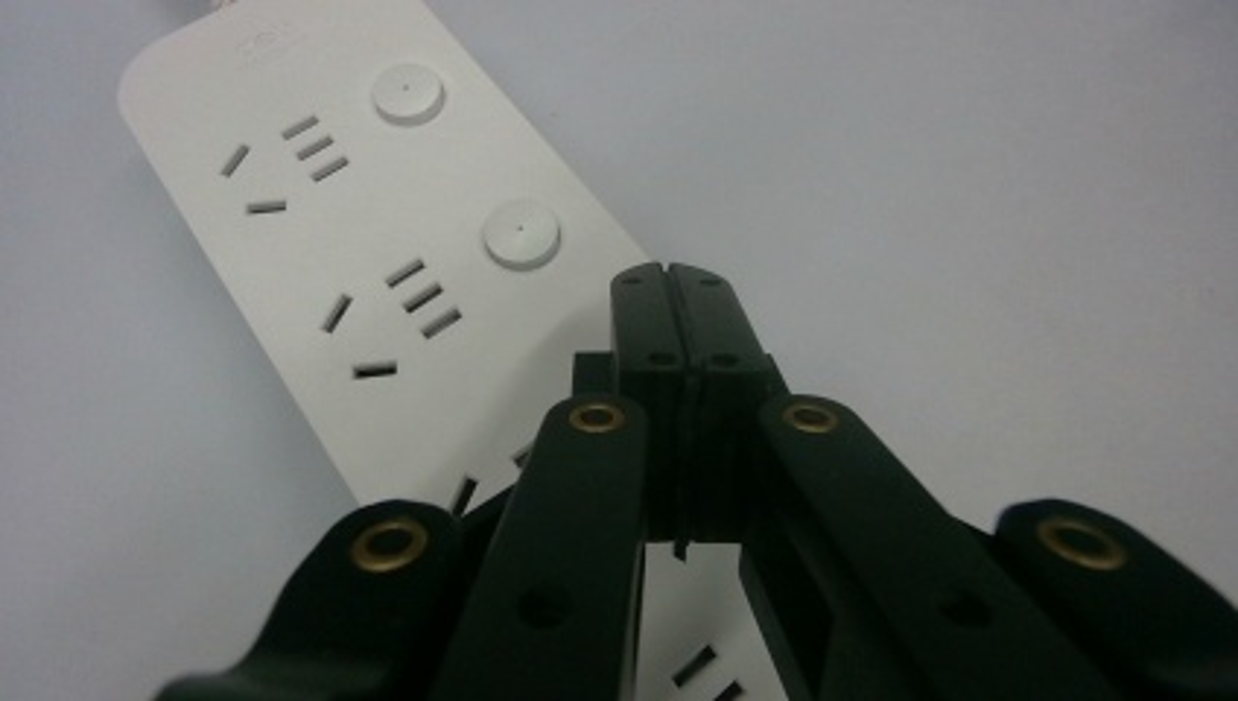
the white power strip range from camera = 11.8 centimeters
